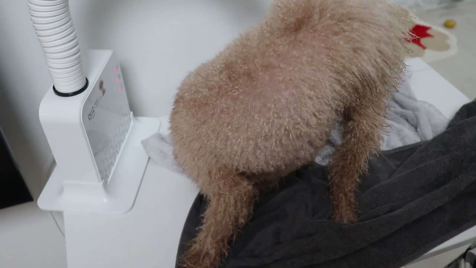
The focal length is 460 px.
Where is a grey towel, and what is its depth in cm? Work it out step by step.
Position in the image: (399, 128)
Opposite edges: (149, 155), (444, 117)
Size in pixels = √((444 − 149)² + (155 − 117)²) = 297 px
Actual size ≈ 49.0 cm
Depth = focal length × actual size ÷ size in pixels = 460 × 49.0 ÷ 297 = 75.9 cm
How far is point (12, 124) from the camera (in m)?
0.689
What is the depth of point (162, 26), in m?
0.701
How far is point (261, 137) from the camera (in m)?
0.478
